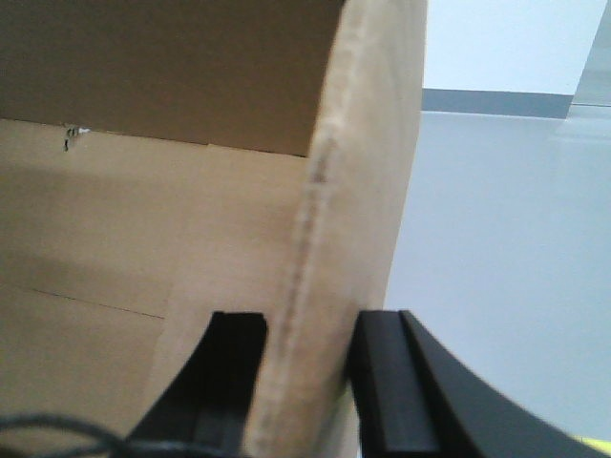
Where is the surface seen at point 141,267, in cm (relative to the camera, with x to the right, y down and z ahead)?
(-12.1, 4.0, 35.0)

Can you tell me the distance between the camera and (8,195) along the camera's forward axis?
0.398 metres

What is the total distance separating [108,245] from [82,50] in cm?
15.3

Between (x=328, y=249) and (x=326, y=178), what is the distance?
0.012 m

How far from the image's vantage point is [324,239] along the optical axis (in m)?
0.078

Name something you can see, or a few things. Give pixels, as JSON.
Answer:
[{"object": "grey skirting strip", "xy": [497, 100]}]

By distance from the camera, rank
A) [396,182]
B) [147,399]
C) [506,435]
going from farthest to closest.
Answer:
[147,399]
[396,182]
[506,435]

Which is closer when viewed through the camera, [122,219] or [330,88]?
[330,88]

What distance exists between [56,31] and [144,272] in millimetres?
172

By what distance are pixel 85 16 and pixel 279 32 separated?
9.9 cm

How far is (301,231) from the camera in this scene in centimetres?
7.6

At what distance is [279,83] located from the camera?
0.254m

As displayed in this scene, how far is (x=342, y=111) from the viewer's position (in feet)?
0.262

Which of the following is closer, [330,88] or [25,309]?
[330,88]

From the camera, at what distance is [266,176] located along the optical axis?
0.349 meters

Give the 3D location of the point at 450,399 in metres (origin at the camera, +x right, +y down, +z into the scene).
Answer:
(0.023, 0.029, 0.073)

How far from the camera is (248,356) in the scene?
0.096m

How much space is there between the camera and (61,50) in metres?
0.268
